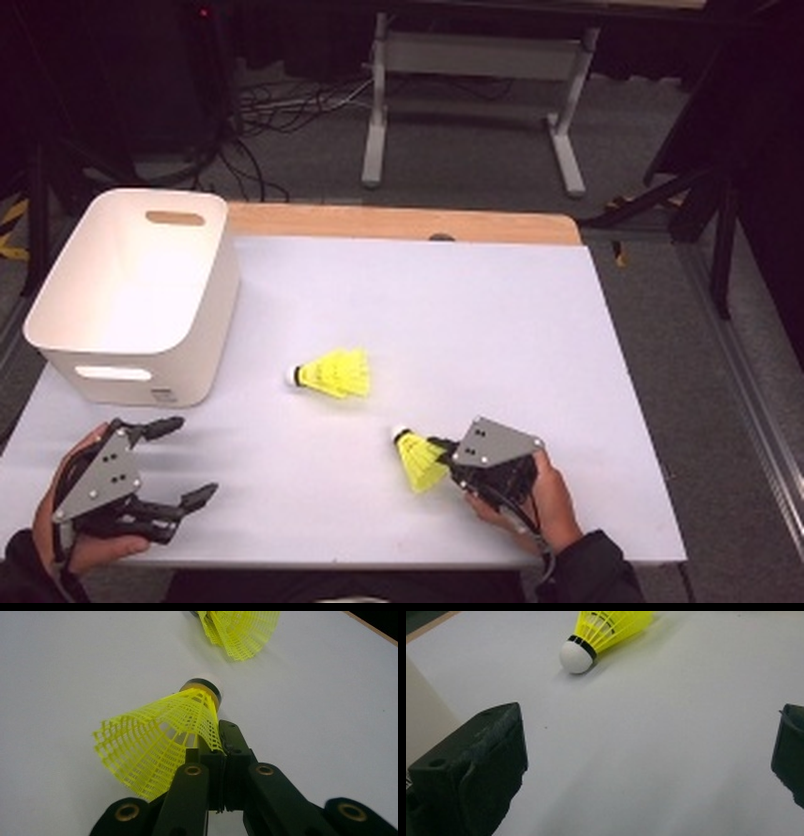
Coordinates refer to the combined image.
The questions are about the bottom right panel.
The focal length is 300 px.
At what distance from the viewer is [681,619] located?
0.902 feet

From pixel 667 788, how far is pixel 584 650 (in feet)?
0.43

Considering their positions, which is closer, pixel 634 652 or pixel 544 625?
pixel 634 652

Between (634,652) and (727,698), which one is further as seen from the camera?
(634,652)

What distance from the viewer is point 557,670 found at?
0.26 m

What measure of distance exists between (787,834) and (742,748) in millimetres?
50

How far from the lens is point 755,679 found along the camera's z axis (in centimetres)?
19.4

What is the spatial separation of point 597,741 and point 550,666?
0.11 m

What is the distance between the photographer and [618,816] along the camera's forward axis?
148 mm

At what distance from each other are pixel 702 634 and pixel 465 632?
0.28m

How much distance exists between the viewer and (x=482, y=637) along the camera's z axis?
0.35m

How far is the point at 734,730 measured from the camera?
0.551 ft

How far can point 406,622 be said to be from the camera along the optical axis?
5.057 feet

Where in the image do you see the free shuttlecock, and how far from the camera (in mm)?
(616,612), 245 mm

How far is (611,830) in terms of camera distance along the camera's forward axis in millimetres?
143

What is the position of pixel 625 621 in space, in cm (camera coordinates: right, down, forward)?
(1.7, -8.5, 25.0)

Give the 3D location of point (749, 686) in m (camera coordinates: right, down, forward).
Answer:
(0.095, -0.025, 0.191)

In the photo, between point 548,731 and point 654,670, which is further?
point 654,670
